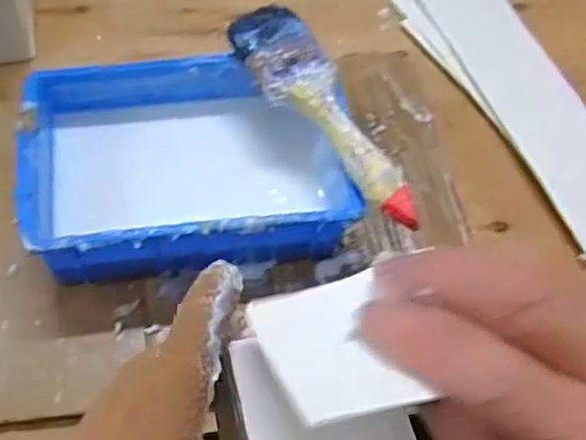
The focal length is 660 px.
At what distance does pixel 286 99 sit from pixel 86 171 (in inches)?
5.32

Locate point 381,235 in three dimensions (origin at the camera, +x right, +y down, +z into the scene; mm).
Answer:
(57, 10, 451)

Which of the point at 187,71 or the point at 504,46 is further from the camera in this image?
the point at 504,46

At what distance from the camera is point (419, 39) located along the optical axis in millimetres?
548

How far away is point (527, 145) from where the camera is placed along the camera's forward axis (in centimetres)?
49.7

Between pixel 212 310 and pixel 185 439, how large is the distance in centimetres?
5.0

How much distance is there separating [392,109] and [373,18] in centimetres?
10.5

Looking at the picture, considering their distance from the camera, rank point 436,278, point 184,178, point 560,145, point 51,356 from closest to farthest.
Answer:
point 436,278, point 51,356, point 184,178, point 560,145

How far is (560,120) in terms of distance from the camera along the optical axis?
1.658ft

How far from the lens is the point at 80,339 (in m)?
0.393

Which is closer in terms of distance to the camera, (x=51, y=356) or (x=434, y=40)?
(x=51, y=356)

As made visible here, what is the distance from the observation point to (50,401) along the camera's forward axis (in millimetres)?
375

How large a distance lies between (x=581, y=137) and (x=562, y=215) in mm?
71

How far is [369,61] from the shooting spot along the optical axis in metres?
0.534

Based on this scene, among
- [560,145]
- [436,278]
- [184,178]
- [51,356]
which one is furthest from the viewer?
[560,145]

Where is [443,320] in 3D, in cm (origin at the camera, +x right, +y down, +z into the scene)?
(5.1, 3.5, 23.8)

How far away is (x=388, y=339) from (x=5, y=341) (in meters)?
0.258

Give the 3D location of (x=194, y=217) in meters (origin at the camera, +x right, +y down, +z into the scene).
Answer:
(-0.065, -0.002, 0.428)

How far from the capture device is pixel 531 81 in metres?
0.521

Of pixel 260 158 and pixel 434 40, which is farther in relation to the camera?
pixel 434 40

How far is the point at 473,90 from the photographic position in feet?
1.698

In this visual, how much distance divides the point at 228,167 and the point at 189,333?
0.193 m

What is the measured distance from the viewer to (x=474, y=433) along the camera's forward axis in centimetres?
22.6
